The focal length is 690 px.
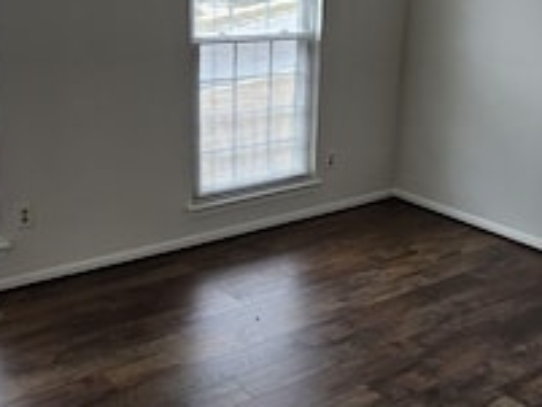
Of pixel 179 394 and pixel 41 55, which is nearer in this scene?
pixel 179 394

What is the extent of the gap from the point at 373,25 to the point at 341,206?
1.13 m

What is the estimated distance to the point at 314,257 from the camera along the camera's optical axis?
3.65 metres

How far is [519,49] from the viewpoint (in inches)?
145

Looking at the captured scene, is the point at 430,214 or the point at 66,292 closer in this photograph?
the point at 66,292

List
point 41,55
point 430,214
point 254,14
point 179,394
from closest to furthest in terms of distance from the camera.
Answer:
1. point 179,394
2. point 41,55
3. point 254,14
4. point 430,214

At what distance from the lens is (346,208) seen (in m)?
4.38

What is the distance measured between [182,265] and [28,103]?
3.60ft

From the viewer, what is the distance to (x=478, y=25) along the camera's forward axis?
385 cm

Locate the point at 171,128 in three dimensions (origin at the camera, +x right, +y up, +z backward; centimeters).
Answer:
(-51, 39, -347)

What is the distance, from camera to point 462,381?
102 inches

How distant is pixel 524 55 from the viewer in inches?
144

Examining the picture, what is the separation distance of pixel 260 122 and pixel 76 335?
5.35ft

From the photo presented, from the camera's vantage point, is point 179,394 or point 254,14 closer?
point 179,394

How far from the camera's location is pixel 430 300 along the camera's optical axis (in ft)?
10.5

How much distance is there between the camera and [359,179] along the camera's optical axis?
4420 mm

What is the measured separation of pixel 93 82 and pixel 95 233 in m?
0.74

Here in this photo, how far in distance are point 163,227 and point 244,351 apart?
1.08 meters

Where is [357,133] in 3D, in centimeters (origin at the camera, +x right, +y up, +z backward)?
(54, 45, -430)

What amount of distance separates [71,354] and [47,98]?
1.12 meters

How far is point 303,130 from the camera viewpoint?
4.11 metres

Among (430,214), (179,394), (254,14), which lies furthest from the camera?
(430,214)

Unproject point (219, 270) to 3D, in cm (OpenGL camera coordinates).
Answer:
(-26, -33, -345)
